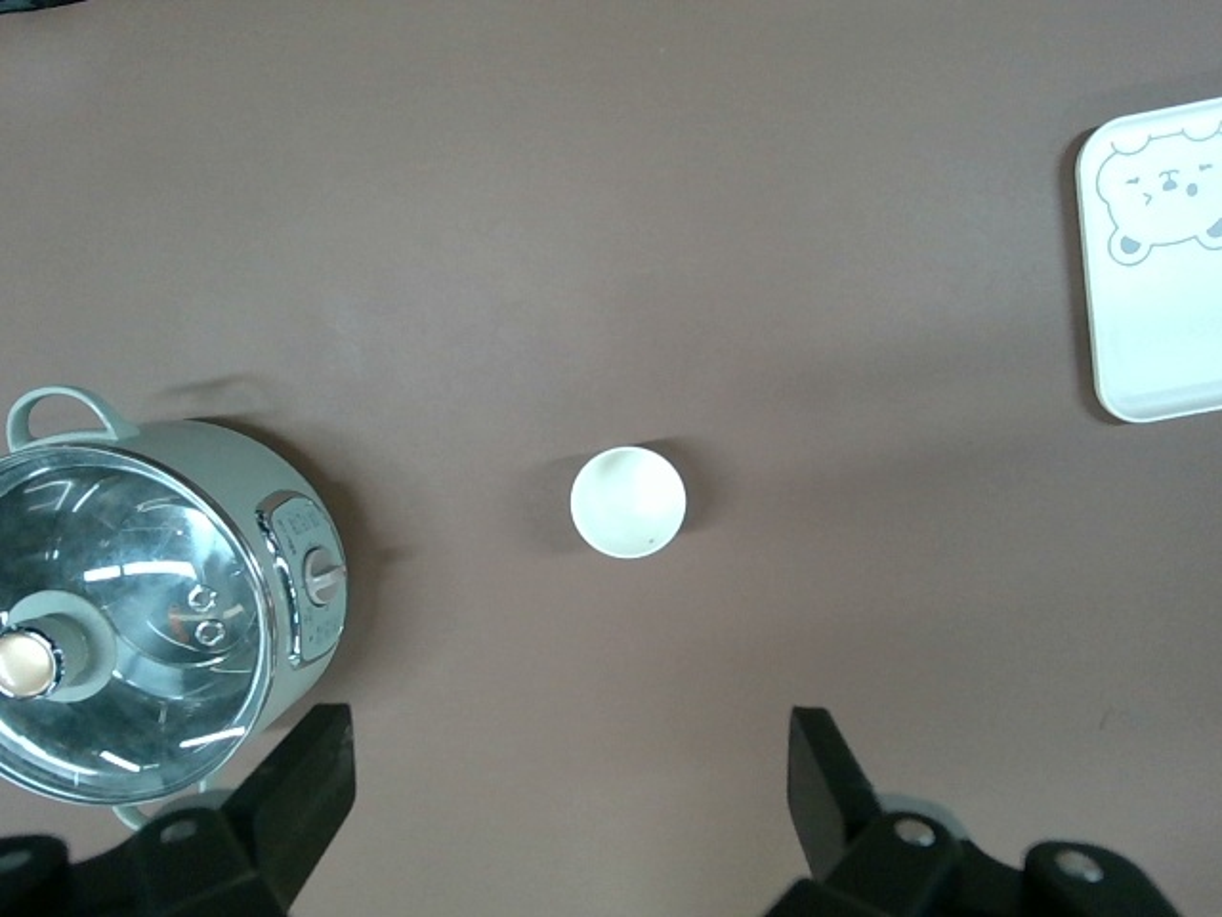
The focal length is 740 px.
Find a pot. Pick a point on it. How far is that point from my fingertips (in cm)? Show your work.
Where the fingertips would meet: at (570, 746), depth ≈ 16.4 cm
Pot: at (176, 574), depth ≈ 51.5 cm
Forward = object depth - fingertip depth = 51.5 - 16.4 = 35.1 cm
Right of the fingertips ≈ -29.9 cm
Down from the fingertips ≈ 1.3 cm
Total distance = sqrt(forward^2 + right^2 + down^2) = sqrt(35.1^2 + (-29.9)^2 + 1.3^2) = 46.1 cm
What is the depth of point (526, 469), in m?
0.58
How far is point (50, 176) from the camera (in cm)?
56.2
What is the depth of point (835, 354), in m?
0.56
